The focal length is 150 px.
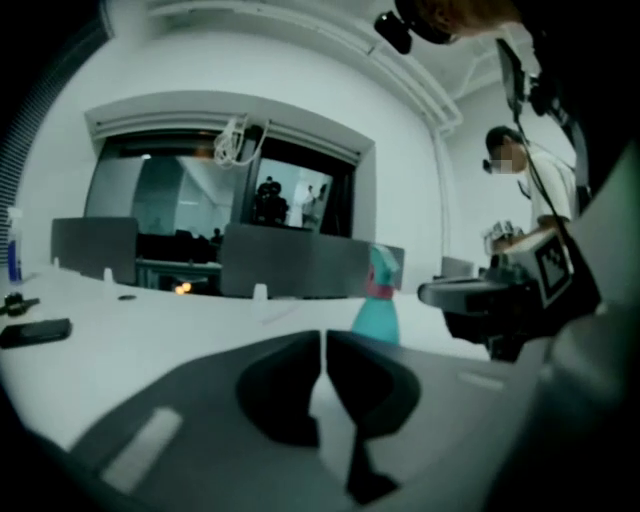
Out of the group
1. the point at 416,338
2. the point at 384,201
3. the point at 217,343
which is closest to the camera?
the point at 217,343

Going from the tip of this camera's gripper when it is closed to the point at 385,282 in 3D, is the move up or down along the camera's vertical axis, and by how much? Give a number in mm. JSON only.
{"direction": "up", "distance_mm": 23}

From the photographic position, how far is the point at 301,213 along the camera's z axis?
3.992 feet

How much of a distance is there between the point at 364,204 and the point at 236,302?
3.057ft

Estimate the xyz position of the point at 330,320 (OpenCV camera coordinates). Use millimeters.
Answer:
(25, 177, 392)

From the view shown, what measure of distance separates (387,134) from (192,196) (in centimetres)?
153.8

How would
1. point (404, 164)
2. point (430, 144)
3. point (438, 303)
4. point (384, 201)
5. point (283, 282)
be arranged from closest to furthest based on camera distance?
point (438, 303) → point (283, 282) → point (384, 201) → point (404, 164) → point (430, 144)

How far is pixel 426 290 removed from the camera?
14.2cm

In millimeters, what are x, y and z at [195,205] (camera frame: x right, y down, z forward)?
(-867, -348, 831)

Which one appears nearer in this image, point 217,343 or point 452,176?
point 217,343

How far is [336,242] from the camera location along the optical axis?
1.866ft

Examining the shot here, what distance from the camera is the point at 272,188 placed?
1102mm

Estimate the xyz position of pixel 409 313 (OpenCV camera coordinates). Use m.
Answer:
(0.307, 0.201, 0.463)

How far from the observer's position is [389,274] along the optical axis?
158mm

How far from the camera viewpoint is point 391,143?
967 mm

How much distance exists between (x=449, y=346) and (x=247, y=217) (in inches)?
40.64

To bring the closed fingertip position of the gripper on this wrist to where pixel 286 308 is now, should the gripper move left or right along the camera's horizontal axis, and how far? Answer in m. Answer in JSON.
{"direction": "left", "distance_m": 0.116}

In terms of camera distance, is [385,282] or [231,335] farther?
[231,335]

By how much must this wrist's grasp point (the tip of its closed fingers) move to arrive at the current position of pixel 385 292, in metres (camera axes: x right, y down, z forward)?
(0.065, -0.012, 0.051)

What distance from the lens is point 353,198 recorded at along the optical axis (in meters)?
1.08

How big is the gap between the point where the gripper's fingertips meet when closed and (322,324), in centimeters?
28.2

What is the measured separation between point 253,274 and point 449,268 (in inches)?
48.59

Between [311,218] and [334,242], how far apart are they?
75.8 centimetres

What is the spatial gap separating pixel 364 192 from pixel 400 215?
303mm

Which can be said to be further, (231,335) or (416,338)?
(416,338)

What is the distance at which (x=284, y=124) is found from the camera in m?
0.77

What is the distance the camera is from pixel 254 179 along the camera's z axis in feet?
2.72
